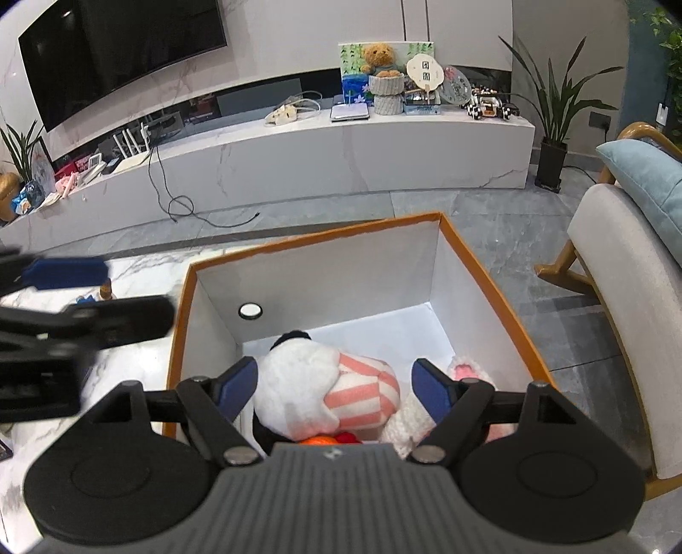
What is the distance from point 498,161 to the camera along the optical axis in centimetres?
112.1

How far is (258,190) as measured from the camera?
4.166ft

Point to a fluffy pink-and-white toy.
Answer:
(466, 373)

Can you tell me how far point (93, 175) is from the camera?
1.24 m

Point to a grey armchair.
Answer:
(617,298)

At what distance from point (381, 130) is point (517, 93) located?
0.73 meters

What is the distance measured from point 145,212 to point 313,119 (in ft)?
2.98

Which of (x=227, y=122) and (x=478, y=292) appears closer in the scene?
(x=478, y=292)

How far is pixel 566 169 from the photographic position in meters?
1.31

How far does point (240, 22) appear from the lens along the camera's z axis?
92.9 cm

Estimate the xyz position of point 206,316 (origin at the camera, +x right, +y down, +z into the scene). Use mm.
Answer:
(-108, 23, 250)

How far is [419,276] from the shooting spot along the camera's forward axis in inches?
11.85

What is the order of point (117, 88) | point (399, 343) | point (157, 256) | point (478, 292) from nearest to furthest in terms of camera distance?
point (478, 292)
point (399, 343)
point (157, 256)
point (117, 88)

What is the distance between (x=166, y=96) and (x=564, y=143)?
6.030 feet

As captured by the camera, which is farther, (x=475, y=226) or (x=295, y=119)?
(x=295, y=119)

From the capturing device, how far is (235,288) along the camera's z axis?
0.874 feet

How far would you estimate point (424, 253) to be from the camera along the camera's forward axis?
28.2 centimetres

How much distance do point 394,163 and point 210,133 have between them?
0.82 m

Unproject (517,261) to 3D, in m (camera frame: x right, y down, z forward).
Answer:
(0.583, -0.088, 0.915)

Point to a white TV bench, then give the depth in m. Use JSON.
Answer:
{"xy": [341, 154], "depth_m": 1.152}

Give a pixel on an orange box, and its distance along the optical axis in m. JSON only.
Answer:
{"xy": [475, 266], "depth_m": 0.214}
